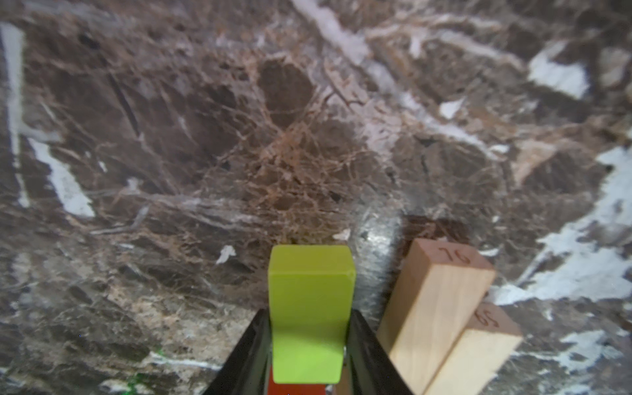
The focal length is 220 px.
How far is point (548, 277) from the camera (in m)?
0.096
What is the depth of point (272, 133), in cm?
7.1
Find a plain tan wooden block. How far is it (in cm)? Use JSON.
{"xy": [446, 276], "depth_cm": 7.6}
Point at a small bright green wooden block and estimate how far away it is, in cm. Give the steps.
Pixel: (310, 272)
Edges: (270, 314), (350, 314)
Apparent size = 350 - 270 = 80 px
True size: about 2.9 cm
Depth = focal length * true size / apparent size = 220 * 2.9 / 80 = 8.0 cm
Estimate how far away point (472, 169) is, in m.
0.076
